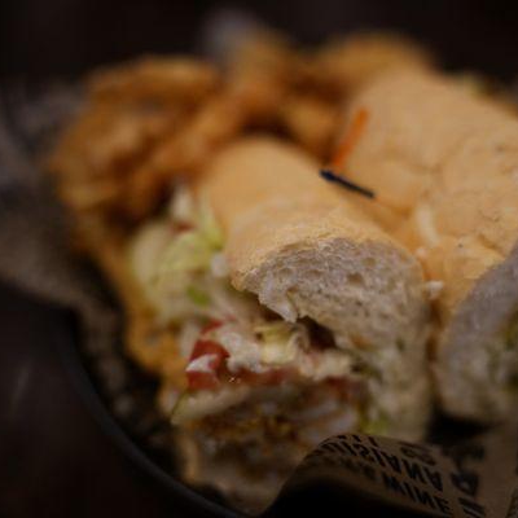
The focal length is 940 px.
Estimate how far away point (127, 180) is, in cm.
42.7
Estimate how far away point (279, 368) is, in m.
0.326
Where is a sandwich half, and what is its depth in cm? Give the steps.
Position in the image: (275, 321)
Edges: (238, 143), (301, 459)
Apparent size = √((301 − 238)² + (459 − 143)²) = 322 px
Actual size ≈ 11.7 cm
Depth = focal length × actual size / apparent size = 940 × 11.7 / 322 = 34.2 cm
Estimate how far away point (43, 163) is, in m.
0.459
